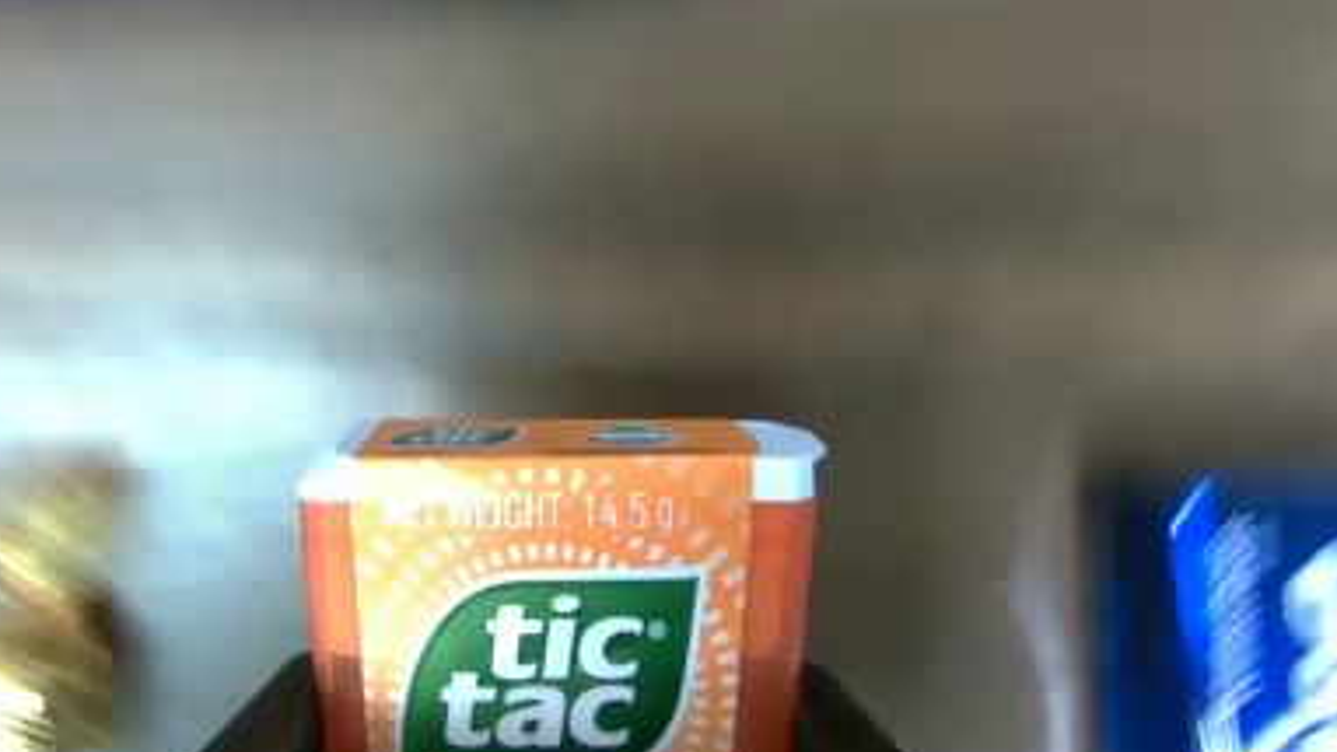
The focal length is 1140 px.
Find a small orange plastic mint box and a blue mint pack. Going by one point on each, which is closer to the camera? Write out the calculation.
Small orange plastic mint box: pixel (554, 561), depth ≈ 6.9 cm
Blue mint pack: pixel (1296, 589), depth ≈ 14.2 cm
Depths: 6.9 < 14.2
Closer to the camera: small orange plastic mint box
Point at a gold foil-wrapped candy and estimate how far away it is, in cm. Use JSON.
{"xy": [5, 694], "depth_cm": 15.2}
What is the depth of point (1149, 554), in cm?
15.0
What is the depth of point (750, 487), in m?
0.069
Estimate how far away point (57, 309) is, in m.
0.157
